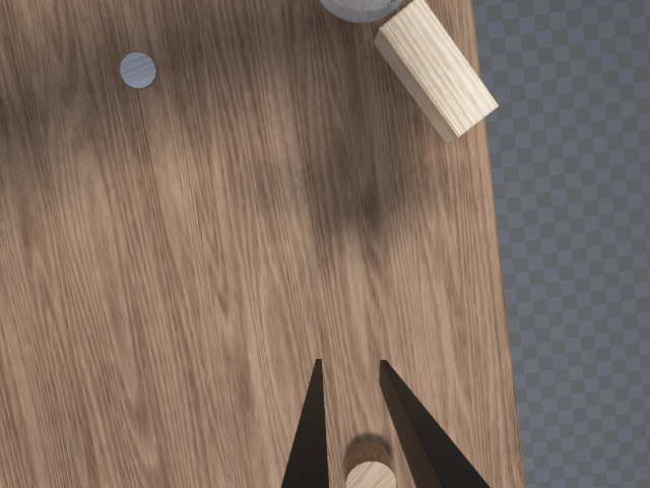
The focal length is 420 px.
farther from viewpoint the block @ (x=434, y=70) vs the spot at (x=492, y=261): the spot at (x=492, y=261)
farther from viewpoint the spot at (x=563, y=33) vs the cylinder @ (x=368, y=467): the spot at (x=563, y=33)
line length the spot at (x=266, y=5) to the spot at (x=563, y=33): 1.021 meters
the spot at (x=24, y=184) camera distance: 0.241 meters
